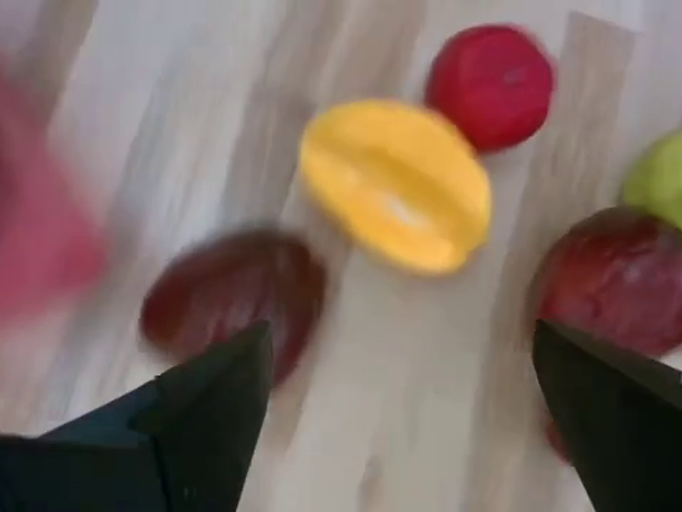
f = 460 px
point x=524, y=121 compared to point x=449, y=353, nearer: Point x=524, y=121.
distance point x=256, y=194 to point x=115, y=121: 8.6 centimetres.
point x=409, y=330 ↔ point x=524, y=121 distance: 12.5 centimetres.
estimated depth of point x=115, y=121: 25.9 centimetres.
